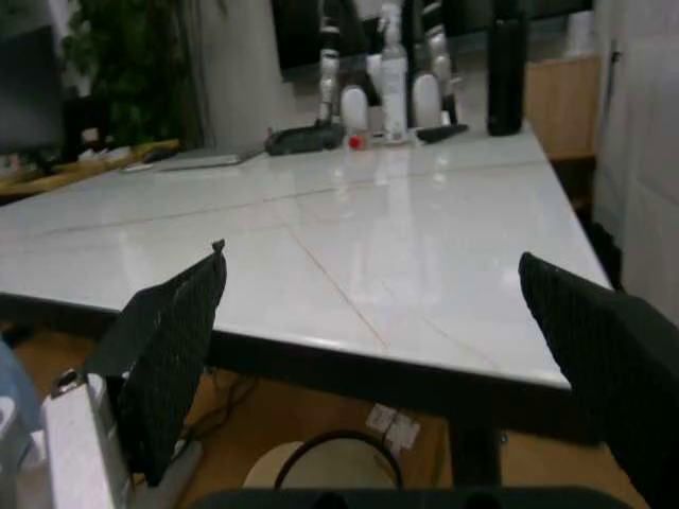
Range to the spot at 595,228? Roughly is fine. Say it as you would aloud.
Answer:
One hundred eighty-three centimetres.
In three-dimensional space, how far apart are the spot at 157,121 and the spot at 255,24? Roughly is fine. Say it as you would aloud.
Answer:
Ninety-seven centimetres.
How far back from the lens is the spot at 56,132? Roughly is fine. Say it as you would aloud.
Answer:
One hundred forty-four centimetres.
